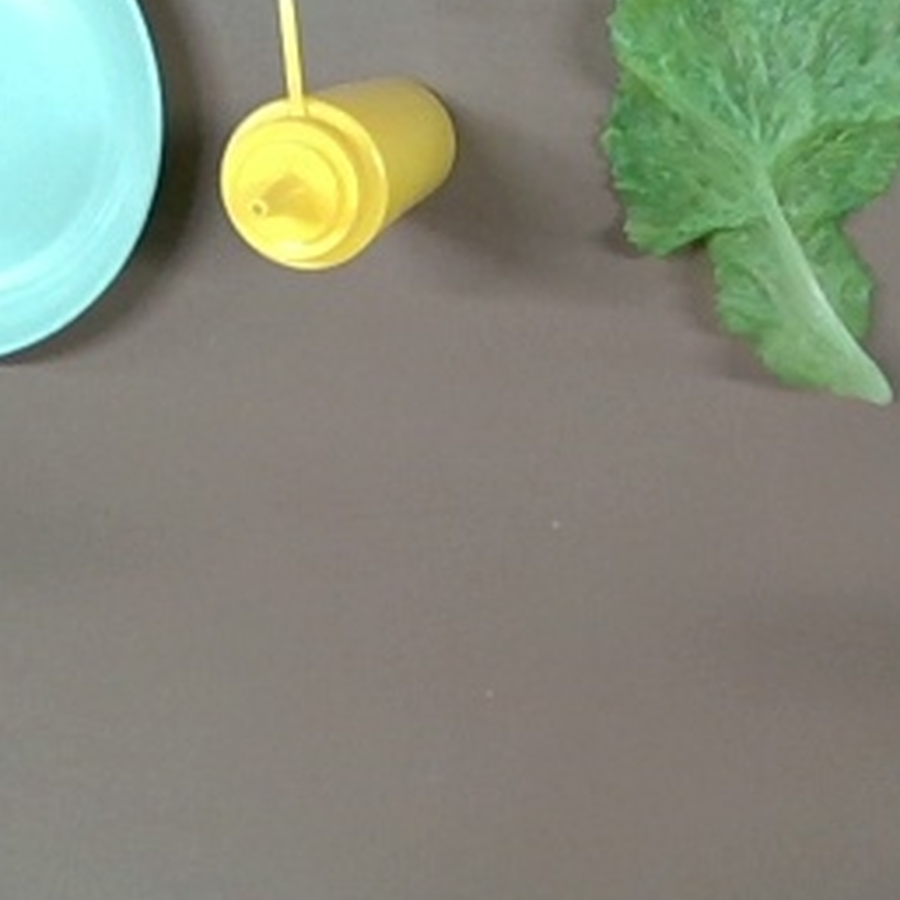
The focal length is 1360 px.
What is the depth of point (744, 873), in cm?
60.3
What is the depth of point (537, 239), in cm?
52.0
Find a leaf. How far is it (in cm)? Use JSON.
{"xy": [768, 50], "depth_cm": 47.8}
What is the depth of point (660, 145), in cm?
50.1
